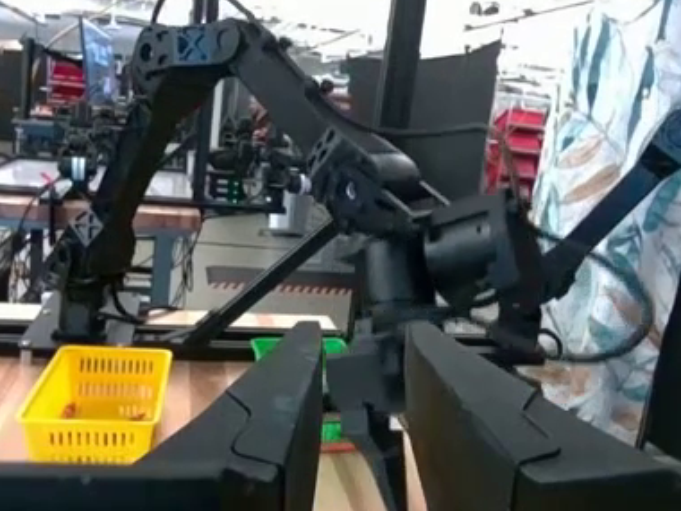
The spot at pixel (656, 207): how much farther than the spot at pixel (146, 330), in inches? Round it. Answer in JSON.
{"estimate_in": 43}
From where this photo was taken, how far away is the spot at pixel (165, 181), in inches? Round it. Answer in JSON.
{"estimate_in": 77}
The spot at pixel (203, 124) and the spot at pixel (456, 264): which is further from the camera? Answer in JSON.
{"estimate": "spot at pixel (203, 124)"}
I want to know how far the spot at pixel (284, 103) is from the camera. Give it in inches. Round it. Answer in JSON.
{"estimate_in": 19}
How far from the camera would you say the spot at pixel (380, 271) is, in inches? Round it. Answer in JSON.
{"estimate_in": 16}
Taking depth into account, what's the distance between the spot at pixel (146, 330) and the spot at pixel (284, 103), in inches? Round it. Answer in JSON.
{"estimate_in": 16}
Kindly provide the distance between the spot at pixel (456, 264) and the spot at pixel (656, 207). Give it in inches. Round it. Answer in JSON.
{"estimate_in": 68}
